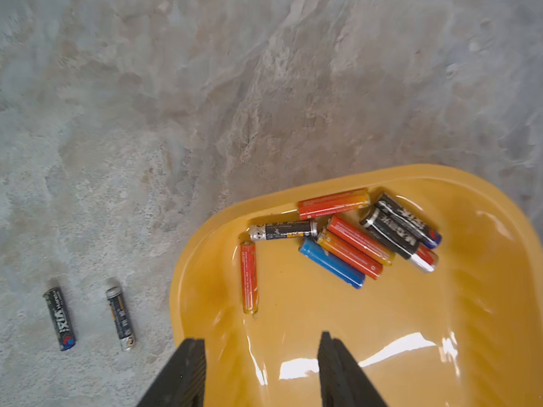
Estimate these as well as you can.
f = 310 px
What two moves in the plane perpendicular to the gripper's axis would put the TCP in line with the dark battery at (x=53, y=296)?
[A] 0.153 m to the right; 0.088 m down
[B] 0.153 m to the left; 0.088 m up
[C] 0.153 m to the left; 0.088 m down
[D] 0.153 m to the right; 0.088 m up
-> C
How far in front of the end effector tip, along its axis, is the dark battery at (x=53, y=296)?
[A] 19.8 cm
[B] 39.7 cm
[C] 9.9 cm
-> C
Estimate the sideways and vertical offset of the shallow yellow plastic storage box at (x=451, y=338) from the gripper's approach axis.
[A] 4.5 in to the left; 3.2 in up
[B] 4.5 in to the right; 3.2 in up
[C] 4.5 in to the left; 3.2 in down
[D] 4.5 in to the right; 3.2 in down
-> D
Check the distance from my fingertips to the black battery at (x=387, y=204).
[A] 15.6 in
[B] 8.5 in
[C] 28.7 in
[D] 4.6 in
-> D
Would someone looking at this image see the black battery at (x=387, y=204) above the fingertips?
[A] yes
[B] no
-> A
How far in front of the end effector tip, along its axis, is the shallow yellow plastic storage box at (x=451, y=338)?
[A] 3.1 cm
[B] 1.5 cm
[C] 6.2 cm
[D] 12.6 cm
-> C
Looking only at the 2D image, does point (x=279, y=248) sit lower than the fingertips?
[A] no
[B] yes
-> A
